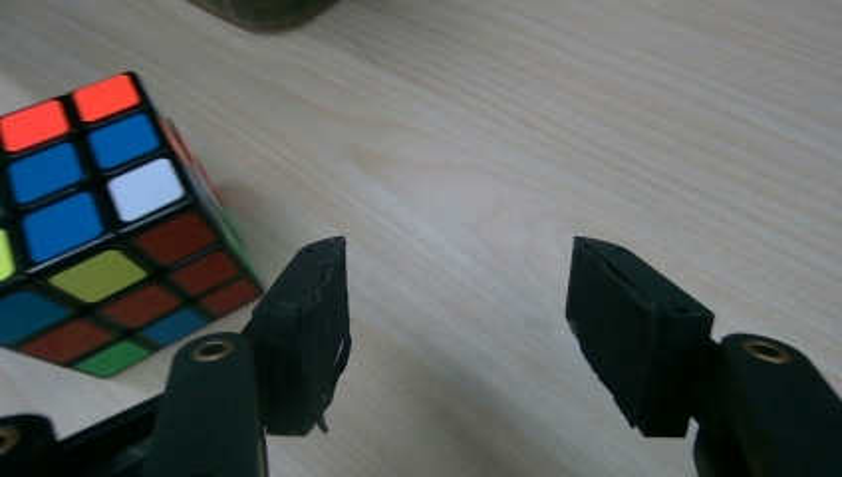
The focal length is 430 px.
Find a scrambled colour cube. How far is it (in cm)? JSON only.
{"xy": [108, 213], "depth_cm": 9.9}
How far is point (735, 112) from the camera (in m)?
0.19
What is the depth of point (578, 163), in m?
0.18
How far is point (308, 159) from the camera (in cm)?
18.0
